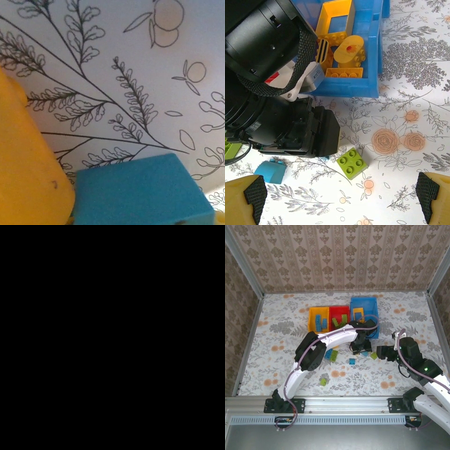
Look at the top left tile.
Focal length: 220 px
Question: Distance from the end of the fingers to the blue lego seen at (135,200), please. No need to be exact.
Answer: About 3 cm from the blue lego seen at (135,200).

